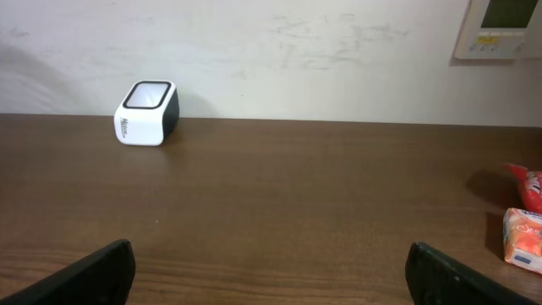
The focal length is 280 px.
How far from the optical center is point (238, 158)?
490 mm

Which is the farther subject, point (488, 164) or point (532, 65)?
point (532, 65)

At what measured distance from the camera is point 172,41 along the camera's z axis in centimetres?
57.2

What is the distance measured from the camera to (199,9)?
543 mm

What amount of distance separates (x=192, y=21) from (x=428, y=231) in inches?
21.26

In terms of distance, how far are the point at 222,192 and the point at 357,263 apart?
7.94 inches

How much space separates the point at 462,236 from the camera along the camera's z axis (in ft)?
1.099

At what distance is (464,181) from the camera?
1.431 feet

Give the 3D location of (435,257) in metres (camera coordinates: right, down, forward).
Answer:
(0.047, 0.030, 0.080)

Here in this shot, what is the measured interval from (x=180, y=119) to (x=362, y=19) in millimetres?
433

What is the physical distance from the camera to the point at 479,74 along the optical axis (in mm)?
577

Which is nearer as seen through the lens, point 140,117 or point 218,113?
point 140,117

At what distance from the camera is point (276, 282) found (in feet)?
0.912

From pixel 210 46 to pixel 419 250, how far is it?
57.3 centimetres

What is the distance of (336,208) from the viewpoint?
37.7 cm

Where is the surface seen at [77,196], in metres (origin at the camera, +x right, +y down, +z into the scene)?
(-0.272, 0.062, 0.390)

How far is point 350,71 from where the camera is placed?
587mm

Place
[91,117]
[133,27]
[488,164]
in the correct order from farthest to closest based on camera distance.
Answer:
[91,117] → [133,27] → [488,164]

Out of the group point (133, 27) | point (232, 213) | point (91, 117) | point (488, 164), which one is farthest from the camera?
point (91, 117)

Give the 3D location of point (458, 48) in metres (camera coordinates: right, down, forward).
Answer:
(0.366, -0.202, 0.547)

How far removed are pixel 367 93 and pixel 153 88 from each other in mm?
444

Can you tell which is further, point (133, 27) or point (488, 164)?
point (133, 27)

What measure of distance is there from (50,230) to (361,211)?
38.6 centimetres
